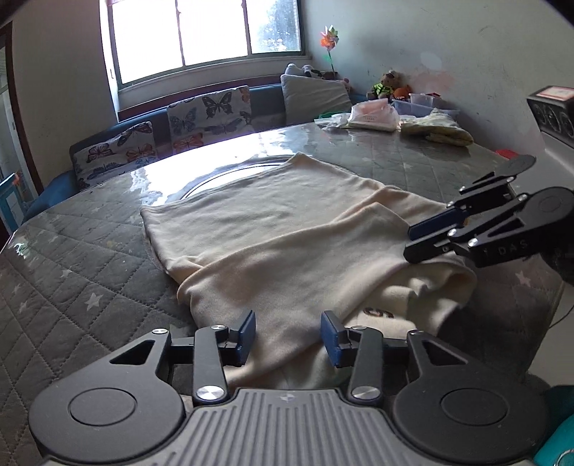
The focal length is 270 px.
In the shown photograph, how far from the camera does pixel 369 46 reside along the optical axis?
1718mm

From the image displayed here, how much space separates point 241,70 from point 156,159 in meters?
1.446

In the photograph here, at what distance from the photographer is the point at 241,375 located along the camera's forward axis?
137mm

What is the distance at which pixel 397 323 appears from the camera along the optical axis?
151 millimetres

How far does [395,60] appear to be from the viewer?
159.6 cm

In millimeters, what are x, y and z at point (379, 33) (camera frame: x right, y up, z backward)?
(753, 1815, -1558)

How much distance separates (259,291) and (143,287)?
0.411ft

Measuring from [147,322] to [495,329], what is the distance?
286 millimetres

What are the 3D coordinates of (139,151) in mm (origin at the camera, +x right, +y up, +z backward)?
(-996, 666, -1477)

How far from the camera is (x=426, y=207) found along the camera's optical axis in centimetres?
25.7

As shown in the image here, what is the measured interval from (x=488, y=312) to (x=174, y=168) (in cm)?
55.9

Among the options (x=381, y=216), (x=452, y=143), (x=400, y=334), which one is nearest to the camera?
(x=400, y=334)

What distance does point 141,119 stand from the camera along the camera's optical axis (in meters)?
1.475

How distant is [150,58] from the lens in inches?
71.88

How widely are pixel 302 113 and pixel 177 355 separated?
208.6cm

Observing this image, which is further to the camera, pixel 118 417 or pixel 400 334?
pixel 400 334

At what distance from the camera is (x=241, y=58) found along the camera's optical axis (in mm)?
2215

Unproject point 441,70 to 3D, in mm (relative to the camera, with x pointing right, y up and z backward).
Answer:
(1069, 1273, -1308)

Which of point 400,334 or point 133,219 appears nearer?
point 400,334

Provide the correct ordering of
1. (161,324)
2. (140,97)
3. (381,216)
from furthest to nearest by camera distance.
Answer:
(140,97)
(381,216)
(161,324)

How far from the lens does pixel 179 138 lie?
62.84 inches

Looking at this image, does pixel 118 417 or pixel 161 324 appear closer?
pixel 118 417

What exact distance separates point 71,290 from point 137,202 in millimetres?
202
